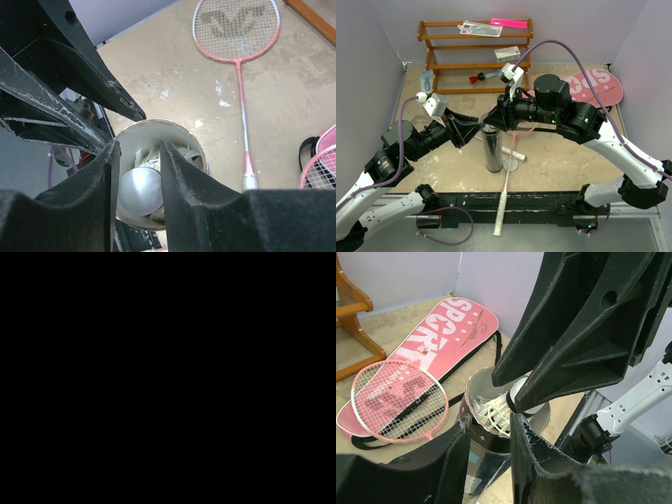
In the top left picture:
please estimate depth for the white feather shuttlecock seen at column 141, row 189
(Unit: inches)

The white feather shuttlecock seen at column 141, row 189 sits about 5.6 in away.

